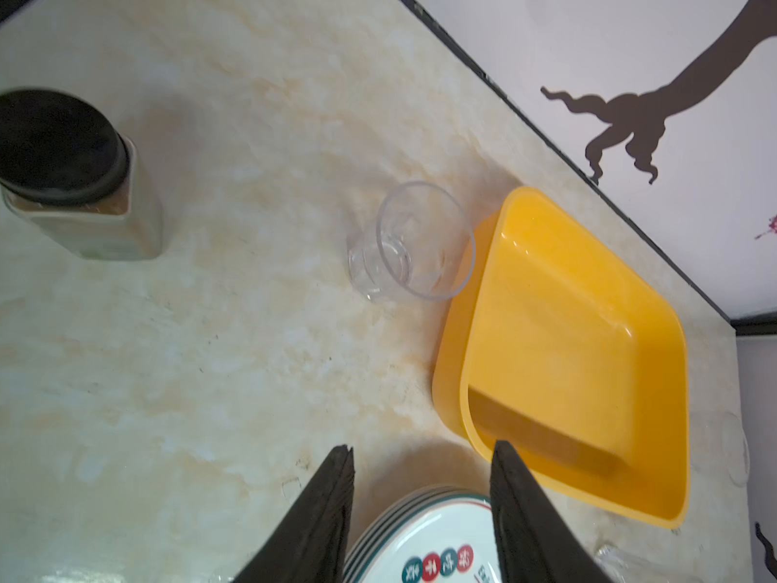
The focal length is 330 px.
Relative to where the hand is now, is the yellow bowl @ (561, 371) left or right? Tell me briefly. Right.
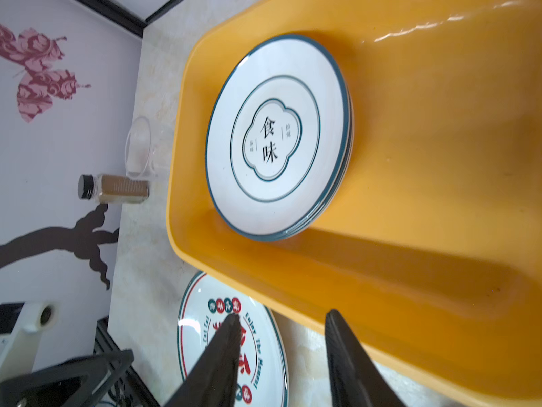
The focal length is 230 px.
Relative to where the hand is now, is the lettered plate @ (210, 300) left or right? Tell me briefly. Left.
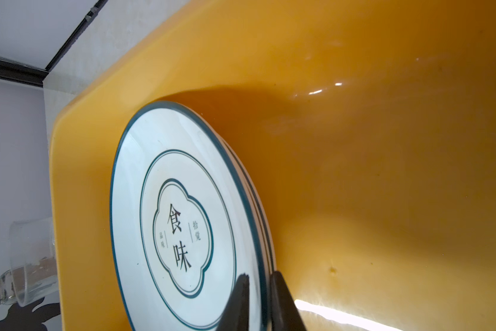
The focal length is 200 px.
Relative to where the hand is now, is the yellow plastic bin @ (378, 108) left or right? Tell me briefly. Right.
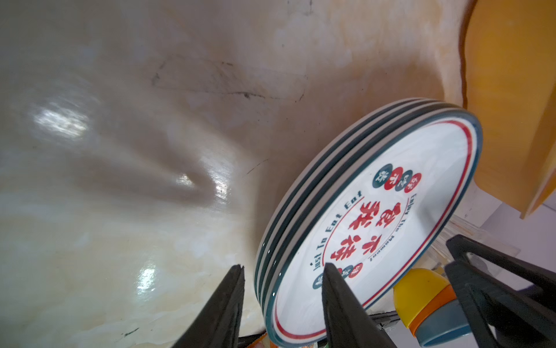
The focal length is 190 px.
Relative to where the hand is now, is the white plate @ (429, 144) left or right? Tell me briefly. Right.
